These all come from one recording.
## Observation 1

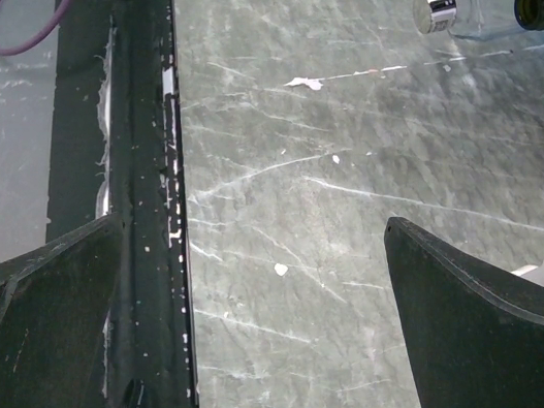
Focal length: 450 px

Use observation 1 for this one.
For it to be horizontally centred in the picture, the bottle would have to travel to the left.
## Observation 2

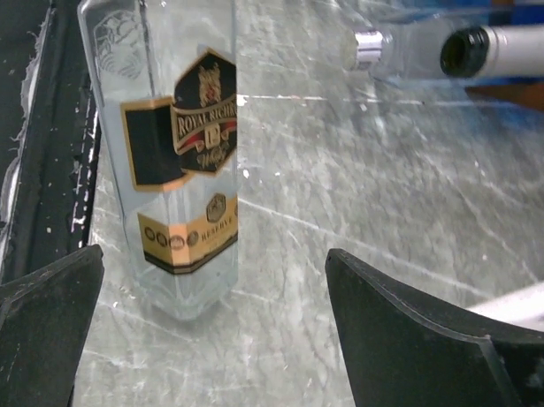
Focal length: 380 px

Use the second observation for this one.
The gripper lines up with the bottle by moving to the left.
